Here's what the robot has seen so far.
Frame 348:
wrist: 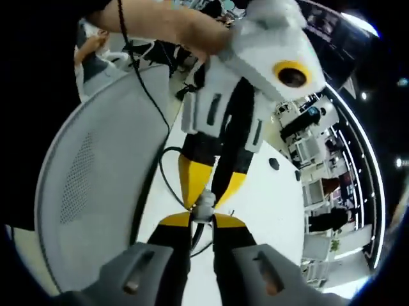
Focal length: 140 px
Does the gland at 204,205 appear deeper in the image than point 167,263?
Yes

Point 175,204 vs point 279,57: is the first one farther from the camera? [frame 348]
Yes

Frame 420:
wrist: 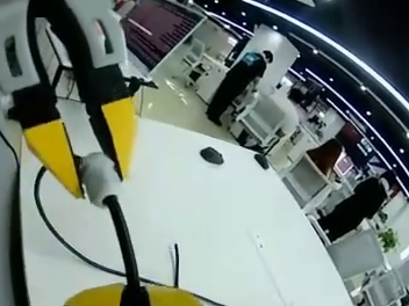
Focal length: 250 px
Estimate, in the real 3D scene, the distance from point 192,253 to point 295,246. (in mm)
517

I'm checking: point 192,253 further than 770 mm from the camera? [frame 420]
No

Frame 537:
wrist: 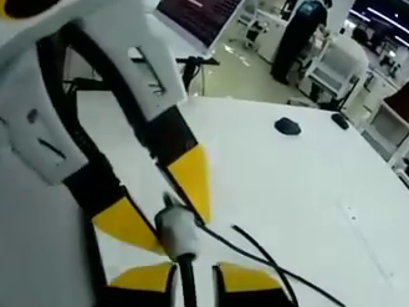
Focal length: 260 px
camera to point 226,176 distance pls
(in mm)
547

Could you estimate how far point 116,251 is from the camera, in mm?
338

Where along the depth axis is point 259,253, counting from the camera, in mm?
424

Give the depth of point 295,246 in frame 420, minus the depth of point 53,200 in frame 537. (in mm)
455

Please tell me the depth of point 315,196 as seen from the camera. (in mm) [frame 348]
1581

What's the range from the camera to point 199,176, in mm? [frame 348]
99

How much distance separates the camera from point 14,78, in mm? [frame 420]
91

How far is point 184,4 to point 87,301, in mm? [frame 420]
767

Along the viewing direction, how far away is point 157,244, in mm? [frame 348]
63

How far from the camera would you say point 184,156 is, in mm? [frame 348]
103

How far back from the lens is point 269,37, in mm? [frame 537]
3950

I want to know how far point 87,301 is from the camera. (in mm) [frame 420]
75

